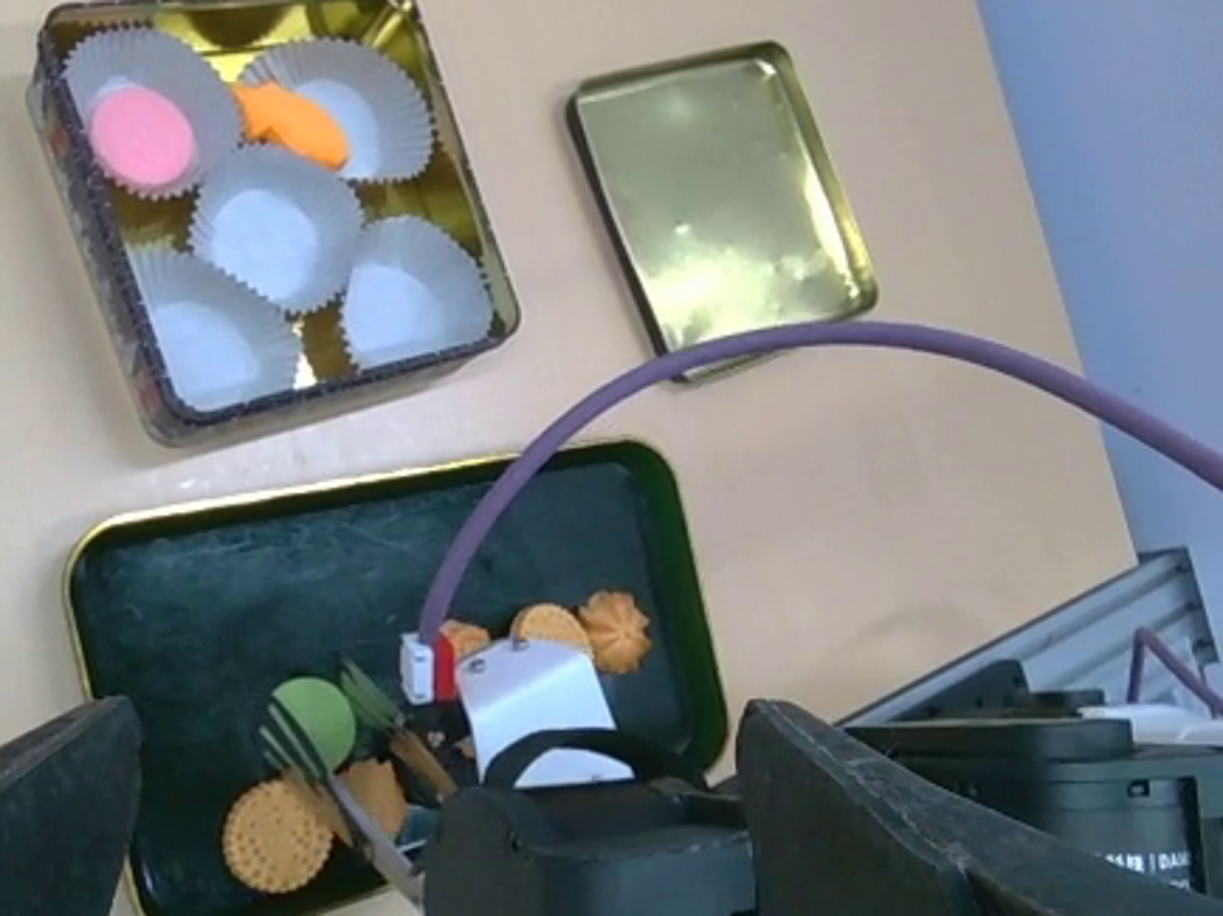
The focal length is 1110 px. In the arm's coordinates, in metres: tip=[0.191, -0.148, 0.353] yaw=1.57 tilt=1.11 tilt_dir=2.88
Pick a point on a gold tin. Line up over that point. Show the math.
Gold tin: pixel (238, 26)
Where the gripper would land: (86, 754)
Gap right in the image ≈ 0.040 m
Gap up in the image ≈ 0.313 m
Image right, in the arm's axes = (cos(yaw), sin(yaw)) = (cos(1.57), sin(1.57)) = (0.001, 1.000)
Image up, in the arm's axes = (-sin(yaw), cos(yaw)) = (-1.000, 0.001)
Move = gap right × image right + gap up × image up = 0.040 × (0.001, 1.000) + 0.313 × (-1.000, 0.001) = (-0.313, 0.040) m
Goal = tip + move = (0.191, -0.148) + (-0.313, 0.040) = (-0.122, -0.108) m
Length of the move = √((-0.313)² + 0.040²) = 0.316 m
Lined up to begin with (within 0.02 m)? 0.316 ≥ 0.02, so no
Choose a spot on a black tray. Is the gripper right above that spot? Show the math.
Black tray: pixel (201, 604)
Where the gripper would land: (86, 754)
Gap right in the image ≈ 0.043 m
Gap up in the image ≈ 0.064 m
Image right, in the arm's axes = (cos(yaw), sin(yaw)) = (cos(1.57), sin(1.57)) = (0.001, 1.000)
Image up, in the arm's axes = (-sin(yaw), cos(yaw)) = (-1.000, 0.001)
Move = gap right × image right + gap up × image up = 0.043 × (0.001, 1.000) + 0.064 × (-1.000, 0.001) = (-0.064, 0.043) m
Goal = tip + move = (0.191, -0.148) + (-0.064, 0.043) = (0.127, -0.105) m
Length of the move = √((-0.064)² + 0.043²) = 0.077 m
Lined up (within 0.02 m)? 0.077 ≥ 0.02, so no
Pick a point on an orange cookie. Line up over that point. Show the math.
Orange cookie: pixel (277, 838)
Where the gripper would land: (86, 754)
Gap right in the image ≈ 0.078 m
Gap up in the image ≈ -0.036 m
Image right, in the arm's axes = (cos(yaw), sin(yaw)) = (cos(1.57), sin(1.57)) = (0.001, 1.000)
Image up, in the arm's axes = (-sin(yaw), cos(yaw)) = (-1.000, 0.001)
Move = gap right × image right + gap up × image up = 0.078 × (0.001, 1.000) + (-0.036) × (-1.000, 0.001) = (0.036, 0.078) m
Goal = tip + move = (0.191, -0.148) + (0.036, 0.078) = (0.227, -0.070) m
Length of the move = √(0.036² + 0.078²) = 0.086 m
Lined up to begin with (within 0.02 m)? 0.086 ≥ 0.02, so no
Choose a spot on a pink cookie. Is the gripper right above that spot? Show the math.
Pink cookie: pixel (145, 145)
Where the gripper would land: (86, 754)
Gap right in the image ≈ 0.006 m
Gap up in the image ≈ 0.257 m
Image right, in the arm's axes = (cos(yaw), sin(yaw)) = (cos(1.57), sin(1.57)) = (0.001, 1.000)
Image up, in the arm's axes = (-sin(yaw), cos(yaw)) = (-1.000, 0.001)
Move = gap right × image right + gap up × image up = 0.006 × (0.001, 1.000) + 0.257 × (-1.000, 0.001) = (-0.257, 0.006) m
Goal = tip + move = (0.191, -0.148) + (-0.257, 0.006) = (-0.066, -0.142) m
Length of the move = √((-0.257)² + 0.006²) = 0.257 m
Lined up (within 0.02 m)? 0.257 ≥ 0.02, so no
